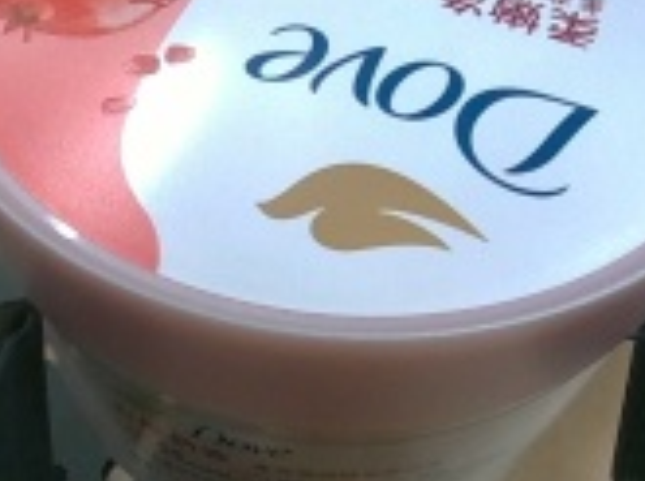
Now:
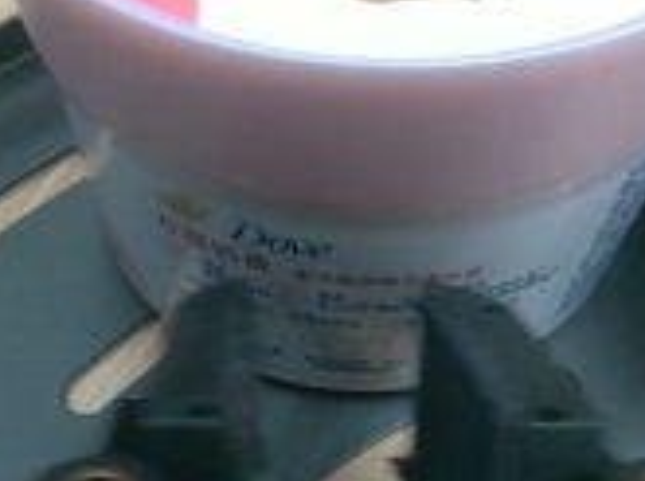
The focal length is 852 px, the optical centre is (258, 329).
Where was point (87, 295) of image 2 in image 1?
out of view
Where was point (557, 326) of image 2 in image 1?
hidden
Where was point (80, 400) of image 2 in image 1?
out of view
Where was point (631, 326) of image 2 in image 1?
hidden
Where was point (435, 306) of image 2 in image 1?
on the gripper
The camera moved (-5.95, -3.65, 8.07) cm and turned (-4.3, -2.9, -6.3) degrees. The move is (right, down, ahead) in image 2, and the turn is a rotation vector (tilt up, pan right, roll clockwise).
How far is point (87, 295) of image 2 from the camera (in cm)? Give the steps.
In image 1: out of view, so can't triangulate
Depth ≈ 14.6 cm
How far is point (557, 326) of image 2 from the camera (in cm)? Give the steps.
In image 1: hidden, so can't triangulate
Depth ≈ 13.8 cm
